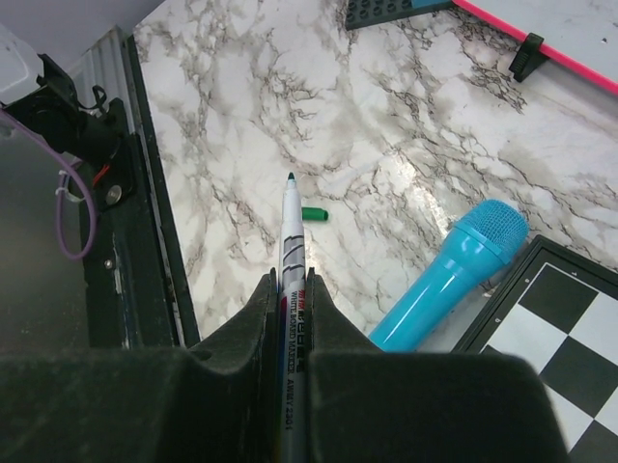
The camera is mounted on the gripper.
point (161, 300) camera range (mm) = 444
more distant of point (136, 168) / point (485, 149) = point (136, 168)
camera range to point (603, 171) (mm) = 288
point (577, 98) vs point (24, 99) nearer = point (577, 98)
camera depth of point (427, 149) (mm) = 357
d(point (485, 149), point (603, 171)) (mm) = 88
